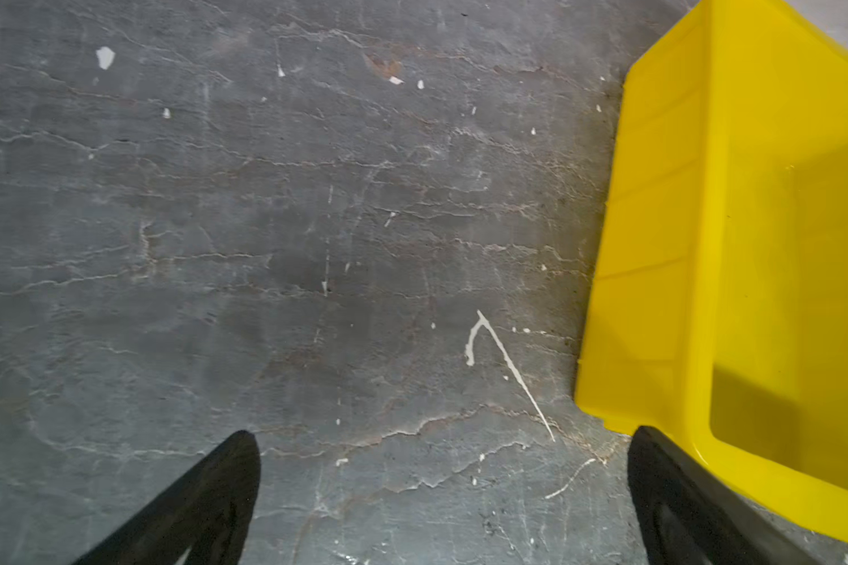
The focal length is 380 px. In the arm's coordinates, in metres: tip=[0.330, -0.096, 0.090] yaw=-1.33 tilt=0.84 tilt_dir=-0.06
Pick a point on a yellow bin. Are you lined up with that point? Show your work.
Yellow bin: at (775, 324)
Where the gripper would land, going straight down: (384, 431)
Error right in the picture ≈ 0.257 m
Error up in the picture ≈ 0.052 m
Picture right, in the arm's axes = (cos(yaw), sin(yaw)) = (cos(-1.33), sin(-1.33)) = (0.238, -0.971)
Picture up, in the arm's axes = (-sin(yaw), cos(yaw)) = (0.971, 0.238)
Move = error right × picture right + error up × picture up = 0.257 × (0.238, -0.971) + 0.052 × (0.971, 0.238) = (0.112, -0.237) m
Target = tip + move = (0.330, -0.096) + (0.112, -0.237) = (0.442, -0.333) m
Length of the move = √(0.112² + (-0.237)²) = 0.262 m
Lined up (within 0.02 m)? 0.262 ≥ 0.02, so no
